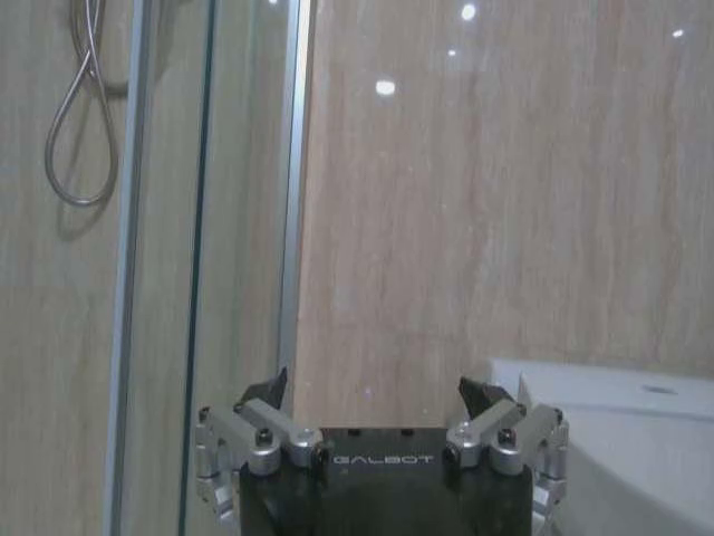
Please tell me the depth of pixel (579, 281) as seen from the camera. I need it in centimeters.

The camera is 72.6 cm from pixel (579, 281).

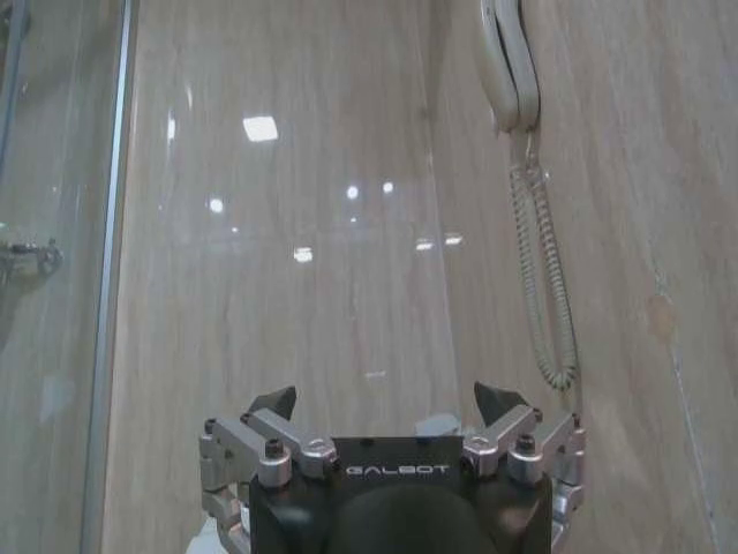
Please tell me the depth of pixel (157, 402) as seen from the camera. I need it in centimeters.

The camera is 108.8 cm from pixel (157, 402).

